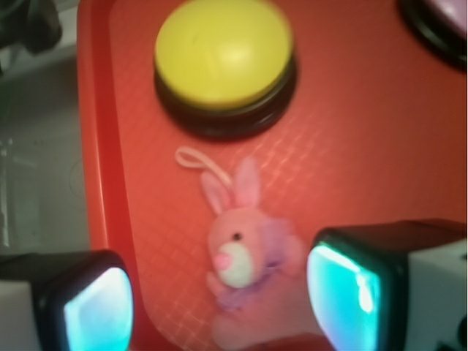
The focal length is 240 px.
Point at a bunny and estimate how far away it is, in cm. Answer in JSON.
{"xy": [246, 256], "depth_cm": 10.1}
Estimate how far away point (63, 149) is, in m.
0.17
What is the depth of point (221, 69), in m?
0.12
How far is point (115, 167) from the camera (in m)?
0.14
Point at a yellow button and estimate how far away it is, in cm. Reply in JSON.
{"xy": [223, 55], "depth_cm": 11.5}
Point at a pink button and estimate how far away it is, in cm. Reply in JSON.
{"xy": [442, 18], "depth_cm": 13.3}
